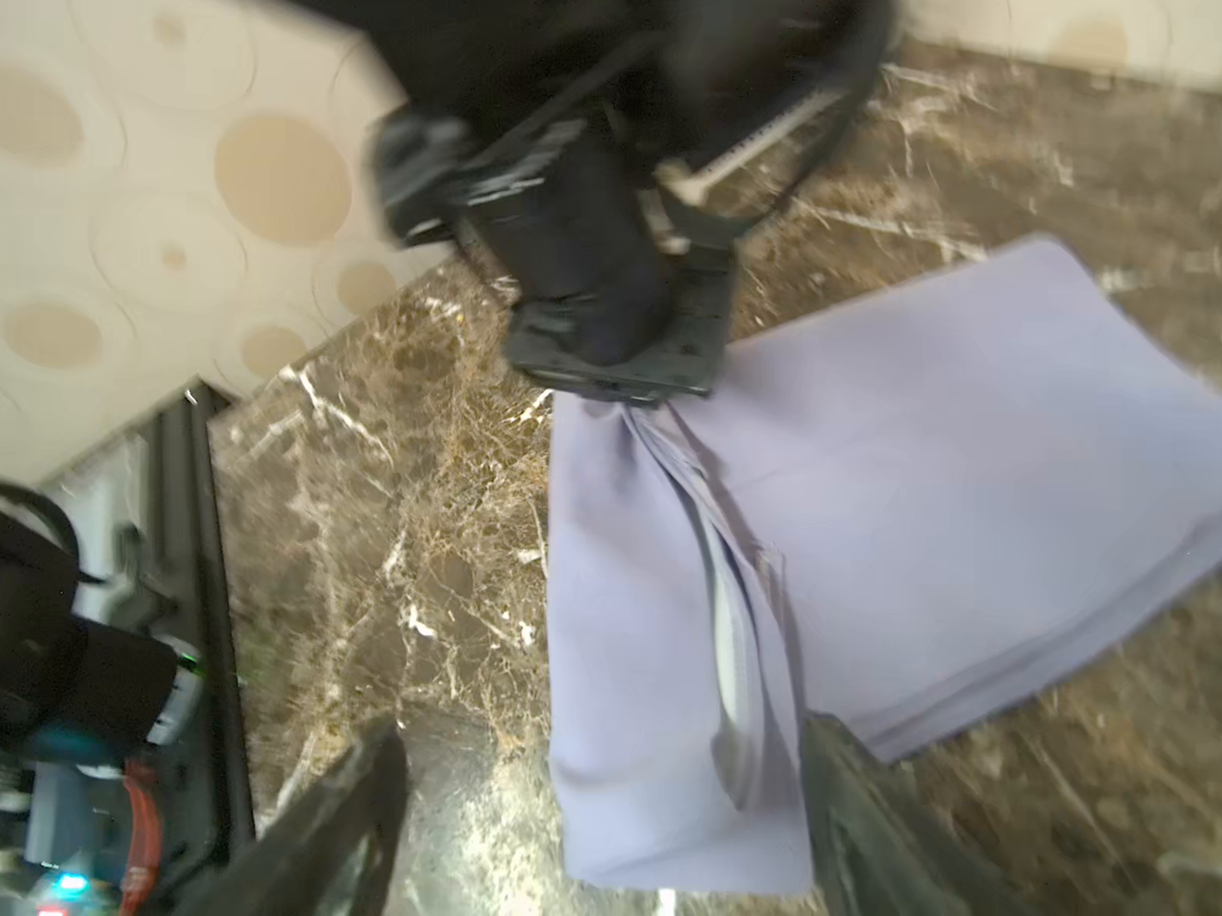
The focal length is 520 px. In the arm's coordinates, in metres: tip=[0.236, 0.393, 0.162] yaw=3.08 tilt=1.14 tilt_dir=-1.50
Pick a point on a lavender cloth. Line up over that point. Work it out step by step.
Lavender cloth: pixel (951, 482)
Spot straight below the gripper: (708, 819)
Error right in the image ≈ 0.134 m
Error up in the image ≈ 0.128 m
Image right, in the arm's axes = (cos(yaw), sin(yaw)) = (cos(3.08), sin(3.08)) = (-0.998, 0.062)
Image up, in the arm's axes = (-sin(yaw), cos(yaw)) = (-0.062, -0.998)
Move = error right * image right + error up * image up = 0.134 * (-0.998, 0.062) + 0.128 * (-0.062, -0.998) = (-0.142, -0.119) m
Target = tip + move = (0.236, 0.393) + (-0.142, -0.119) = (0.094, 0.274) m
Distance to move = sqrt((-0.142)^2 + (-0.119)^2) = 0.185 m
Lined up already (within 0.02 m)? 0.185 >= 0.02, so no
